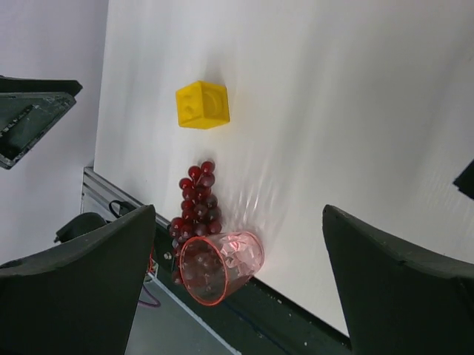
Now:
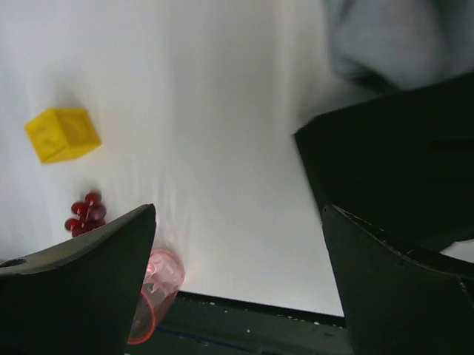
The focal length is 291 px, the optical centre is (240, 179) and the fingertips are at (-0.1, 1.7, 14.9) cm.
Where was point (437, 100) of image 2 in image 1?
out of view
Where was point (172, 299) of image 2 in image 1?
[244, 281]
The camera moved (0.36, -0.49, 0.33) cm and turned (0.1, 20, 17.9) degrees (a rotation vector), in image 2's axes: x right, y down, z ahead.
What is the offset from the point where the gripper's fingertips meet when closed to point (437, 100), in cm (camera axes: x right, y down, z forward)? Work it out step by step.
Same point in image 1: out of view, so can't triangulate
Depth by eye ≈ 17.2 cm
Right of the camera ≈ 11.8 cm
Down from the camera ≈ -4.8 cm
Offset = (right, down, depth) − fingertips = (11.8, -4.8, 17.2) − (-0.1, 1.7, 14.9) = (11.9, -6.5, 2.3) cm
Between the fingers? no
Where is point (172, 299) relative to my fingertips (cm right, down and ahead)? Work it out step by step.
Same point in image 1: (244, 281)
Lens distortion: small
With the camera's turn undone = (244, 281) rotated by (-0.1, -20, -17.9) degrees = (174, 295)
Parallax in y = 295 − 299 = -4 px, too small to triangulate
Depth by eye ≈ 35.0 cm
Right of the camera = (x − centre x) × depth ÷ focal length = (172 − 240) × 35.0 ÷ 291 = -8.2 cm
Down from the camera = (y − centre y) × depth ÷ focal length = (299 − 179) × 35.0 ÷ 291 = 14.4 cm
Offset = (right, down, depth) − fingertips = (-8.2, 14.4, 35.0) − (-0.1, 1.7, 14.9) = (-8.1, 12.7, 20.1) cm
Between the fingers? no
